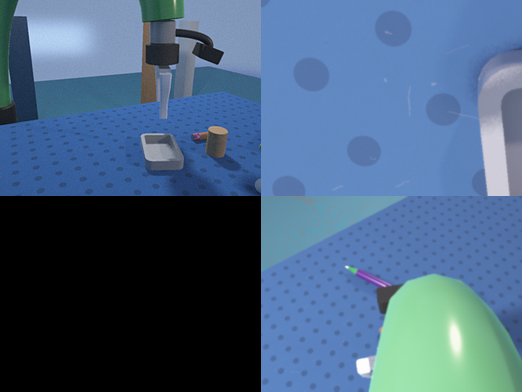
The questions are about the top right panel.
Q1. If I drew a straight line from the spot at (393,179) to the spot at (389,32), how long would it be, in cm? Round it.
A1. Approx. 5 cm.

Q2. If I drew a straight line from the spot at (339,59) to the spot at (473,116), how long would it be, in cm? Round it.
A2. Approx. 5 cm.

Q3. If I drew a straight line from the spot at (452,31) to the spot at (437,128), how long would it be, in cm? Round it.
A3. Approx. 3 cm.

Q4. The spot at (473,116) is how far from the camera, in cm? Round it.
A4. Approx. 17 cm.

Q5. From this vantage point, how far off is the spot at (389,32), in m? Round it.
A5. Approx. 0.17 m.

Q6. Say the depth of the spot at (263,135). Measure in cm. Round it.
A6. Approx. 19 cm.

